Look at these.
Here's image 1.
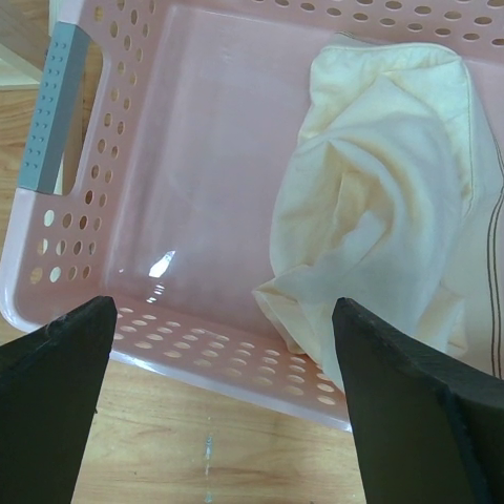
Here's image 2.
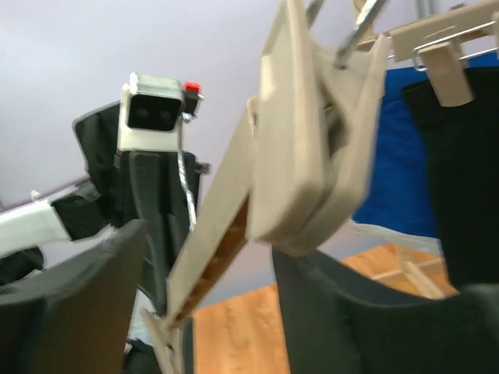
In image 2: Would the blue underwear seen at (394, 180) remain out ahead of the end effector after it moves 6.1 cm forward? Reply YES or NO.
YES.
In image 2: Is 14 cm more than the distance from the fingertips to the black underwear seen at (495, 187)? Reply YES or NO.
NO.
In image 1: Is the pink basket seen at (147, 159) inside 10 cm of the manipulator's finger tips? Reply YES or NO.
NO.
